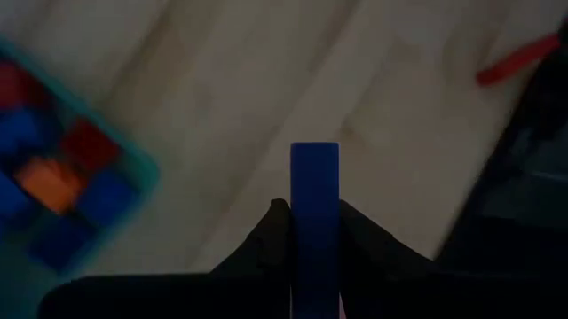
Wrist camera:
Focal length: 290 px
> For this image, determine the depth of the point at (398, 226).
The range from the camera to the point at (398, 226) is 28.0 cm.
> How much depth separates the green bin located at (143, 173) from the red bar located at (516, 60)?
From the viewpoint, the red bar located at (516, 60) is farther than the green bin located at (143, 173) by approximately 4.1 cm.
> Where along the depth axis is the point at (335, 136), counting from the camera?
The z-distance from the camera to the point at (335, 136) is 26.8 cm.
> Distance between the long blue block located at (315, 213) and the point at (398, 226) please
distance from the long blue block located at (315, 213) to the point at (398, 226) is roughly 22.6 cm
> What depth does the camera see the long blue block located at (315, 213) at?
The camera is separated from the long blue block located at (315, 213) by 8.4 cm.
